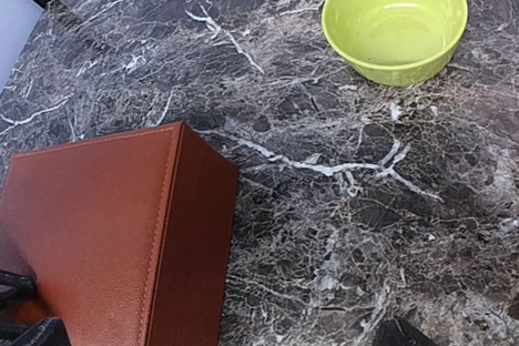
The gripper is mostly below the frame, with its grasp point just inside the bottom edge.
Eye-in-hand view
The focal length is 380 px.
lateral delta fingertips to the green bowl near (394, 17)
The horizontal offset in the image from the tool tip to the green bowl near (394, 17) is 14.7 centimeters to the right.
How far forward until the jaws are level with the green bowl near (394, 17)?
The gripper's remaining advance to be level with the green bowl near (394, 17) is 24.8 centimeters.
